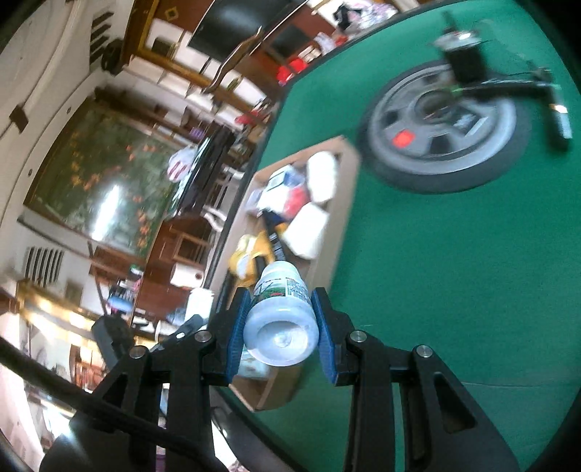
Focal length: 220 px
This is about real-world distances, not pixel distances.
the spot at pixel <337, 382> ↔ the spot at pixel <159, 153> distance: 318 cm
depth to the spot at pixel <160, 131>: 254 cm
camera-nearest of the spot at pixel <159, 153> and the spot at pixel <337, 382>: the spot at pixel <337, 382>
the spot at pixel <162, 69> z-depth: 193 cm
the spot at pixel <262, 61> z-depth: 179 cm
d(the spot at pixel <262, 61>, the spot at pixel <160, 131>): 169 cm
depth reading for the spot at pixel <264, 422>: 20 cm
the spot at pixel <327, 100> camera depth: 38 cm
